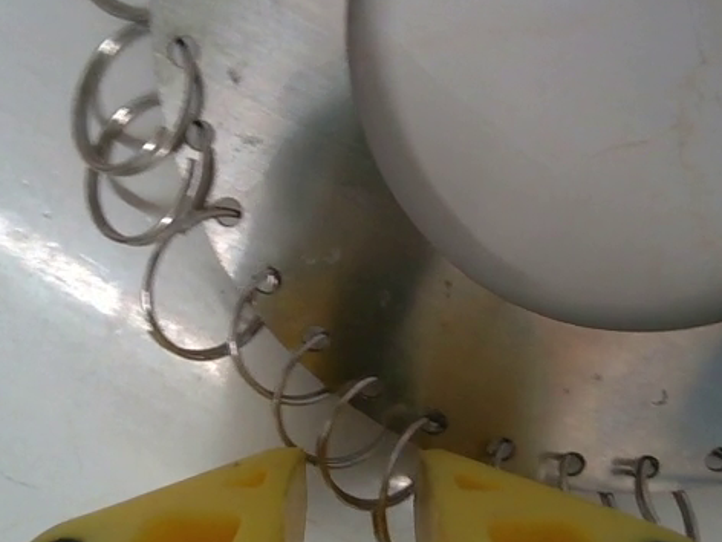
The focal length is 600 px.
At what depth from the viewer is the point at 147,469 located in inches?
4.16

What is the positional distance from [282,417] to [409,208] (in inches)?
1.60

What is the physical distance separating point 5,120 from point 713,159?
110 millimetres

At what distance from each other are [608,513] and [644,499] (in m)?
0.03

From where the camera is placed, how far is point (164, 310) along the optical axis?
0.10m

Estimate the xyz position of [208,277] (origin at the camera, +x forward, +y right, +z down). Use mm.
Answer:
(97, -25, 1)

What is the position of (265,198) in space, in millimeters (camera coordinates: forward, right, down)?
(91, -15, -11)

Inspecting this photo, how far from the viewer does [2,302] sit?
0.329 ft

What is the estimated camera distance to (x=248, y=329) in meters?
0.10

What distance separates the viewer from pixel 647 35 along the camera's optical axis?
8.7cm

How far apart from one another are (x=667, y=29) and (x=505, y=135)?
0.089ft

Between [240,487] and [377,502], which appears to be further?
[377,502]

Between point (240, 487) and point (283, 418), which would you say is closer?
point (240, 487)

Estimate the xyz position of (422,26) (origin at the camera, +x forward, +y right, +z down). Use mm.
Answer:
(88, 9, -36)

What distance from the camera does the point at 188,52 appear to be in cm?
8.7

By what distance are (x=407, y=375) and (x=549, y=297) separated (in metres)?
0.03

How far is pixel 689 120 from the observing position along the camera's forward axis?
0.291ft

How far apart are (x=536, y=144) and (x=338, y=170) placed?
1.18 inches

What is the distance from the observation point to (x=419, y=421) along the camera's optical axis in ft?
0.32

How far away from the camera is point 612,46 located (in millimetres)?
87
